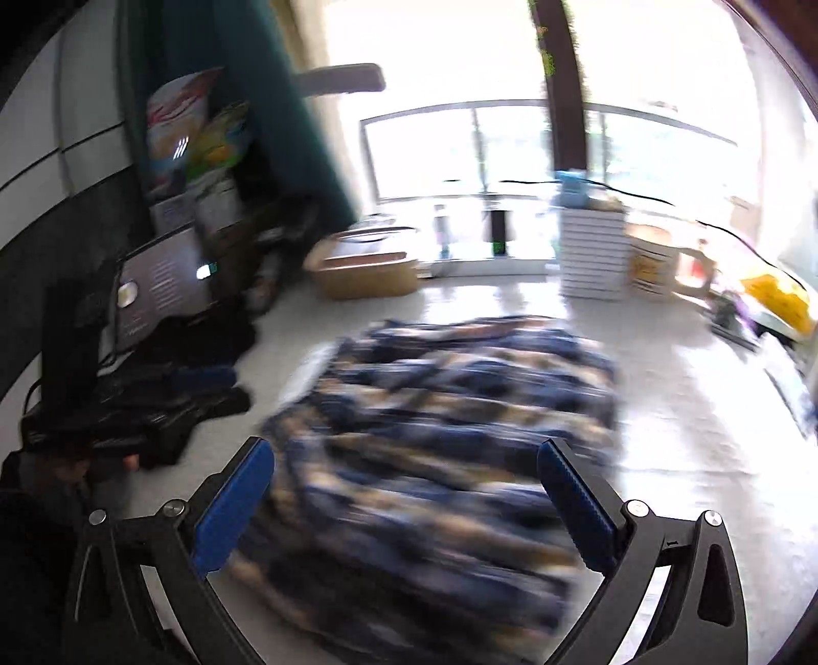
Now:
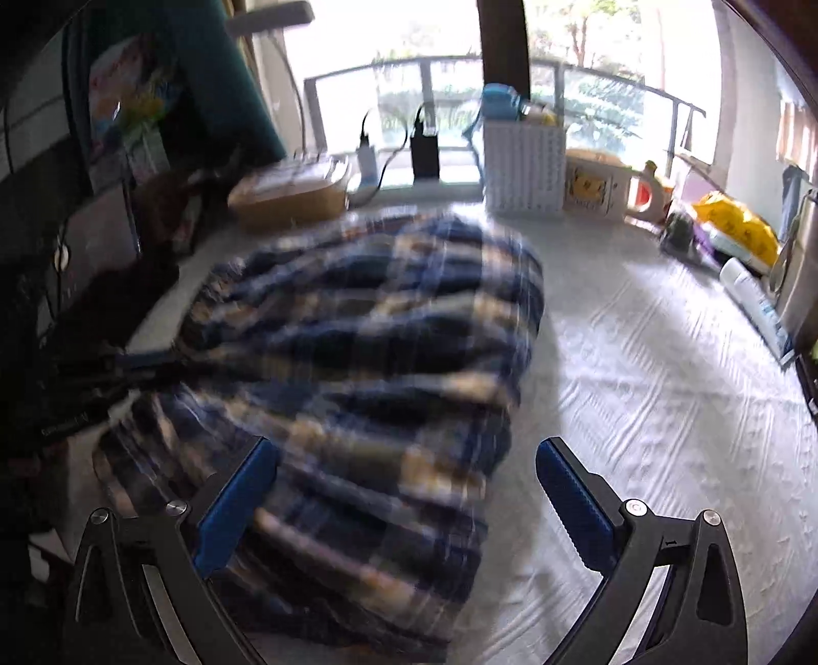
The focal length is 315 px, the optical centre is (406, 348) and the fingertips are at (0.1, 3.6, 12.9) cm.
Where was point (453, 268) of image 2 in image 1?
[563, 383]
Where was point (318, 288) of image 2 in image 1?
[454, 390]
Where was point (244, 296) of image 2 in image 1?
[374, 382]
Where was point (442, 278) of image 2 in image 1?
[557, 393]
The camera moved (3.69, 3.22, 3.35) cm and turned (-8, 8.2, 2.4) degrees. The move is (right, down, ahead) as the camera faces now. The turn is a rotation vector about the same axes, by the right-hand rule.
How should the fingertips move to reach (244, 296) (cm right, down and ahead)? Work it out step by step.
In image 1: (374, 382)
Lens distortion: too large to triangulate
Depth by eye ~ 18.1 cm
Right of the camera ~ -10.4 cm
Down from the camera ~ -3.3 cm
Offset = (right, down, depth) - fingertips = (-10.4, -3.3, 18.1) - (0.1, 3.6, 12.9) = (-10.5, -6.9, 5.2) cm
If I closed now, would that point be between the fingertips? no
